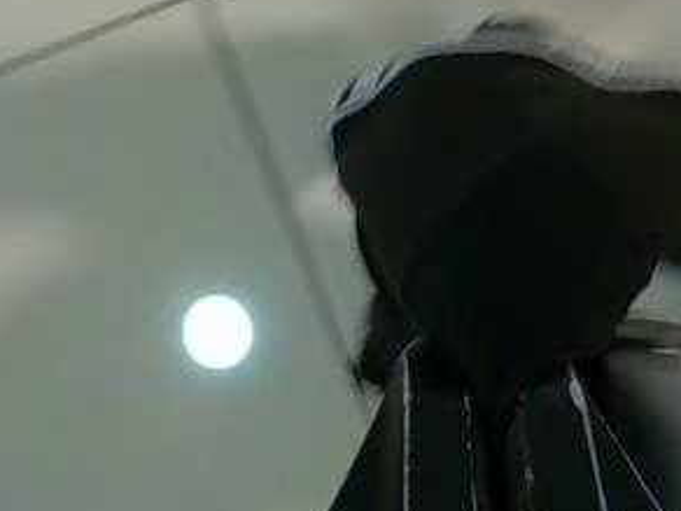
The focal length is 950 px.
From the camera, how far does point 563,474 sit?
7.7 cm

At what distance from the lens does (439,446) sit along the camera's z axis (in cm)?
8.2

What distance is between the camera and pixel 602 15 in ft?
2.030

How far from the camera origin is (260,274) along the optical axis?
667 millimetres

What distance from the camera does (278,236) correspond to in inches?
25.91

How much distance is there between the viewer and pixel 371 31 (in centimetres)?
63.2

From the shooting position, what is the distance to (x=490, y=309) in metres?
0.097

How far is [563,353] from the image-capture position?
92mm

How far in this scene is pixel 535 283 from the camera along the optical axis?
0.333 ft
